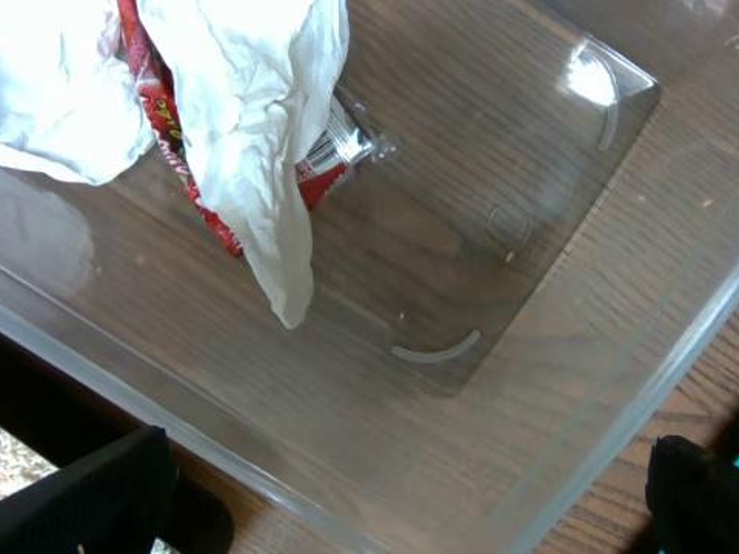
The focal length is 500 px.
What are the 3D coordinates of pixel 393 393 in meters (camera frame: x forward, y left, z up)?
(0.226, -0.011, -0.052)

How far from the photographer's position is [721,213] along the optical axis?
19.4 centimetres

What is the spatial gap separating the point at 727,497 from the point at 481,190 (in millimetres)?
155

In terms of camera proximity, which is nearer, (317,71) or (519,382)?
(317,71)

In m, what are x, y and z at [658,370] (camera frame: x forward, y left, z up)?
(0.207, -0.126, -0.041)

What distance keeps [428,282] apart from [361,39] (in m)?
0.10

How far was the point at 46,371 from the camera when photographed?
0.801ft

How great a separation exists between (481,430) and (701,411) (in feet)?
0.32

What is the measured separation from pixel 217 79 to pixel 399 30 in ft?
0.25

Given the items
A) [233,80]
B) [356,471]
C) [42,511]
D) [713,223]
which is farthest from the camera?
[356,471]

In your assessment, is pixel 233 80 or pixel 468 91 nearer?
pixel 233 80

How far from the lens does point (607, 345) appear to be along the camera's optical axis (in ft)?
0.68

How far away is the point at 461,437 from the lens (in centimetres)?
22.4

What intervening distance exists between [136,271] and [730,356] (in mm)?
265

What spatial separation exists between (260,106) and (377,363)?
0.12 metres

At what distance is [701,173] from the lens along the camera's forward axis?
0.632 feet

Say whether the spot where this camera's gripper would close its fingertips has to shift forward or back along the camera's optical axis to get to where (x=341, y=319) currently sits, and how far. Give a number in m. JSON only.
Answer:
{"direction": "forward", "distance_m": 0.129}

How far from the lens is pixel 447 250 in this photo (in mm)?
212

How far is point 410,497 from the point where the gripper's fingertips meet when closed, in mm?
154

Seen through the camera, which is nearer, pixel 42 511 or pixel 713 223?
pixel 42 511

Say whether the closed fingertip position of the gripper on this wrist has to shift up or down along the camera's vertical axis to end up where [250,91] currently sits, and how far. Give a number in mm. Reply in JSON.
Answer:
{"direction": "up", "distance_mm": 97}

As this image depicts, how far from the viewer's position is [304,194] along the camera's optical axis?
0.21 metres

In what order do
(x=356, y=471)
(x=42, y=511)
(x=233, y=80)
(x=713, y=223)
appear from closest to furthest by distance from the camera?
(x=42, y=511) < (x=233, y=80) < (x=713, y=223) < (x=356, y=471)

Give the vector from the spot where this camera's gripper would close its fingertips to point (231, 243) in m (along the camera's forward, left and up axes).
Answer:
(0.085, 0.055, 0.046)

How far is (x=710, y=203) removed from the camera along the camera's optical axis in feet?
0.64

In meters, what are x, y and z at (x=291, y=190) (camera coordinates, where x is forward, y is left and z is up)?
(0.181, 0.027, 0.031)

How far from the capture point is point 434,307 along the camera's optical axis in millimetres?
217
